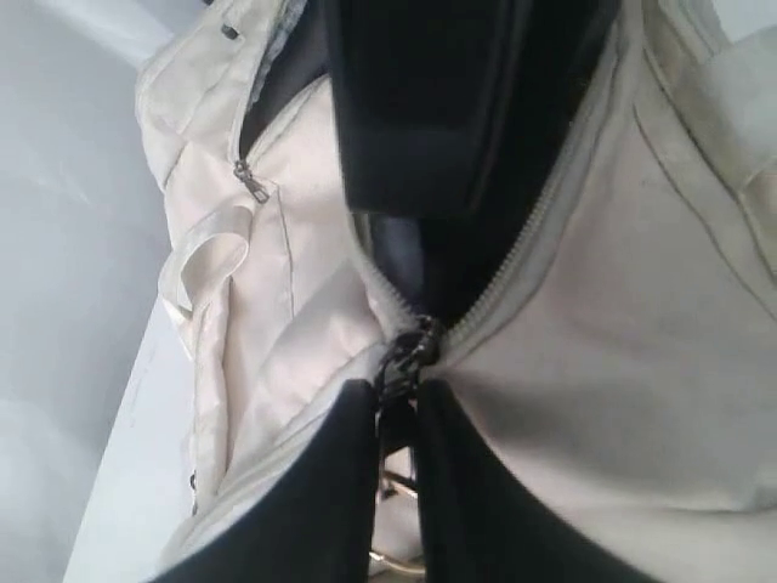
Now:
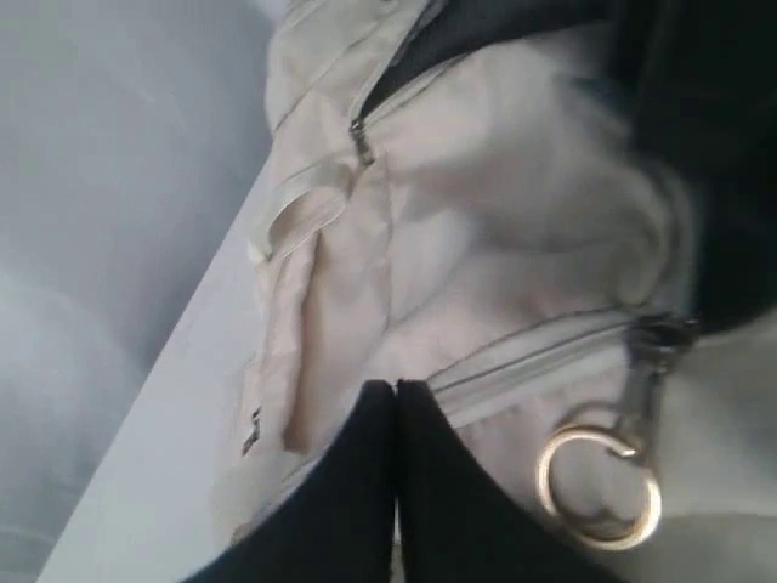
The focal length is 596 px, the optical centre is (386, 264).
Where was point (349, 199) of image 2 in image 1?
[250, 241]
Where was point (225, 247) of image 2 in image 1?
[159, 311]
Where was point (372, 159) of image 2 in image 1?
[266, 196]
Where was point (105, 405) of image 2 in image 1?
[63, 498]
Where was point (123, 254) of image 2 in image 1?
[54, 341]
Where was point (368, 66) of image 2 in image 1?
[232, 107]
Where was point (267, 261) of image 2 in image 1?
[189, 318]
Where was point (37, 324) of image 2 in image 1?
out of view
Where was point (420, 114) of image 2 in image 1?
[297, 144]
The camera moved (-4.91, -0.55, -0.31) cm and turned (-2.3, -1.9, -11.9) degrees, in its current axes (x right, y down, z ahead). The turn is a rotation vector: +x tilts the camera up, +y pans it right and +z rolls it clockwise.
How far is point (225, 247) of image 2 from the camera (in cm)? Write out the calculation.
In image 1: (159, 311)
Lens distortion: small
Without the rotation = (159, 311) rotated by (2.3, 1.9, 11.9) degrees = (179, 242)
Disparity in x = 179 − 225 = -46 px
Pixels from centre = 179 − 386 = -207 px
Depth = (focal length × move right − pixels from centre × move ahead) / disparity = (596 × (-4.91) − (-207) × (-0.31)) / (-46) = (-2926.36 − 64.17) / (-46) = -2990.53 / (-46) = 65.0 cm
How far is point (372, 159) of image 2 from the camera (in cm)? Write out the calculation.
In image 1: (266, 196)
Lens distortion: small
Without the rotation = (266, 196) rotated by (2.3, 1.9, 11.9) degrees = (305, 151)
Disparity in x = 305 − 372 = -67 px
Pixels from centre = 305 − 386 = -81 px
Depth = (focal length × move right − pixels from centre × move ahead) / disparity = (596 × (-4.91) − (-81) × (-0.31)) / (-67) = (-2926.36 − 25.11) / (-67) = -2951.47 / (-67) = 44.1 cm
